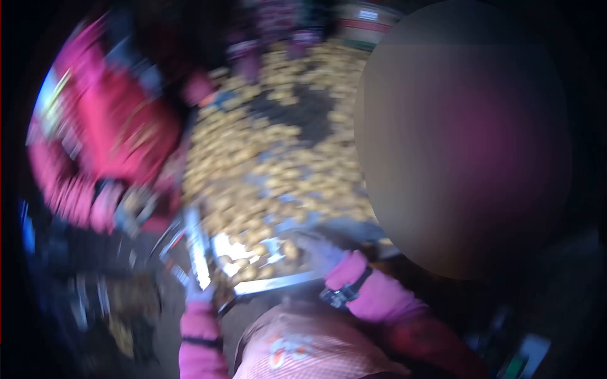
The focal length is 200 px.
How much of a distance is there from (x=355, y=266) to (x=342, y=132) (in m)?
0.46

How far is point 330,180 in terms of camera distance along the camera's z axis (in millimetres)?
560

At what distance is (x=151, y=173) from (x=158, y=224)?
16.8 cm

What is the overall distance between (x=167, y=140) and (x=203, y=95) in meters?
0.23

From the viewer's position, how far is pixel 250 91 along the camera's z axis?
24.80 inches

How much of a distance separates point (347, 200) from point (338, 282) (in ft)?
0.87

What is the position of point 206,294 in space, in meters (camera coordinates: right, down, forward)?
(-0.248, 0.213, 0.350)

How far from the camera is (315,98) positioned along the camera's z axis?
0.69 meters

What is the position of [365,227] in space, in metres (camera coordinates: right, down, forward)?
(0.139, 0.080, 0.539)

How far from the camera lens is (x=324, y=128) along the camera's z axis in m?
0.63

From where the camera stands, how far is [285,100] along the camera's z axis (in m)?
0.64

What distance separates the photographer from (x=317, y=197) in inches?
21.57

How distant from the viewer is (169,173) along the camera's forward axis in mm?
495

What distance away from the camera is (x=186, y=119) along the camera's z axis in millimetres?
528

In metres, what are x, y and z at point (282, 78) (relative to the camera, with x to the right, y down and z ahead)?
(-0.142, -0.510, 0.690)

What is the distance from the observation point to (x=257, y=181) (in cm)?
53.6
